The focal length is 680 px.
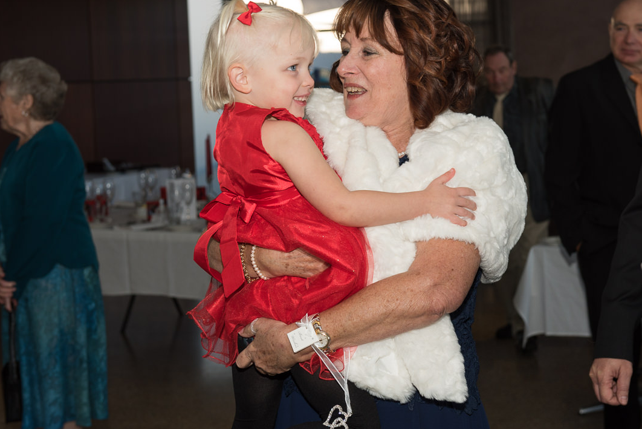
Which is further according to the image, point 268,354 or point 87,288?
point 87,288

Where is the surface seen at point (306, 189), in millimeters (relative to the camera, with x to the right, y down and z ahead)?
(-32, -55, 1461)

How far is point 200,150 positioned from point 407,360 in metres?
8.06

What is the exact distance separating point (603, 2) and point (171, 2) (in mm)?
5467

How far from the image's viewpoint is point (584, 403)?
12.6 ft

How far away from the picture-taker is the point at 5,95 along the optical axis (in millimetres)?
3025

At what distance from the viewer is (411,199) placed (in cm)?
144

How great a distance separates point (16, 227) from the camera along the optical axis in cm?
298

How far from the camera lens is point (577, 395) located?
155 inches

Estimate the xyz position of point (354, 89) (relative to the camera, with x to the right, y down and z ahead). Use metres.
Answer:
(0.08, -0.31, 1.67)

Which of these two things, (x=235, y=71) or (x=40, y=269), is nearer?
(x=235, y=71)

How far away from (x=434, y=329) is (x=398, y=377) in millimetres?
127

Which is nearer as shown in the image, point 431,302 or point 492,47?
point 431,302

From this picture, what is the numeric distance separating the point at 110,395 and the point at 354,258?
320cm

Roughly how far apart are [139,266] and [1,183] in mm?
1409

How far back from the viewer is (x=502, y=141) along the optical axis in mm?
1520

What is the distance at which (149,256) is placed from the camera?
4.27 meters

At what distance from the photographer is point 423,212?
145 centimetres

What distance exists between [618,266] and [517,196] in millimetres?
283

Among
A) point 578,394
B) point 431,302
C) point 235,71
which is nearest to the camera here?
point 431,302

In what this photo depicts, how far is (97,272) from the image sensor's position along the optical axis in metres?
3.19

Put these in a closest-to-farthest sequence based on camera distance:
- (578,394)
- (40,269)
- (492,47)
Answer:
(40,269) → (578,394) → (492,47)

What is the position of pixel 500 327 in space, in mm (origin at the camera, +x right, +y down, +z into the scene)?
(1409, 880, 5286)
